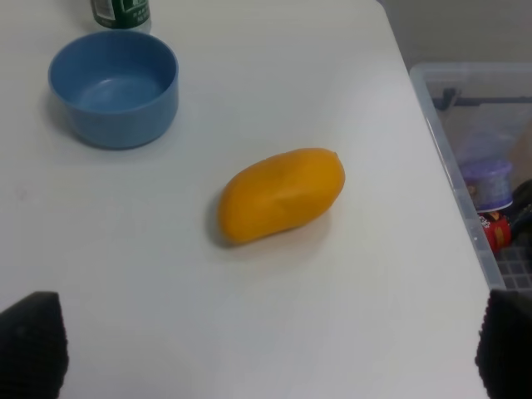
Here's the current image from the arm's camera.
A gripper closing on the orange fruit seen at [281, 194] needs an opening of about 6.4 centimetres.
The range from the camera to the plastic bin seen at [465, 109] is 62.3 centimetres.
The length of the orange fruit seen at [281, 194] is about 11.4 centimetres.
